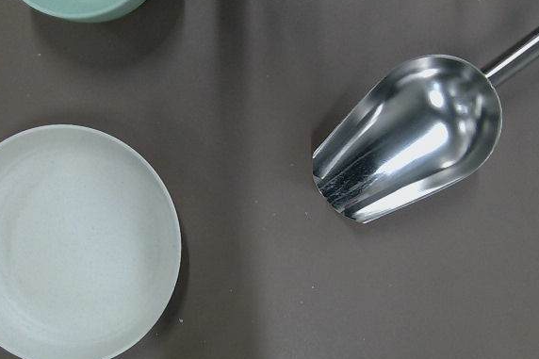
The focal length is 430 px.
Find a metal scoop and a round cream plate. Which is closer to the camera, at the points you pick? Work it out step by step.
Metal scoop: pixel (421, 132), depth: about 33.7 cm
Round cream plate: pixel (76, 229), depth: about 37.4 cm
Comparison: 33.7 < 37.4
Closer to the camera: metal scoop
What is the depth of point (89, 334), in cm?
37.4
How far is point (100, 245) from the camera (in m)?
0.37
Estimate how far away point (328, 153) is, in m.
0.36
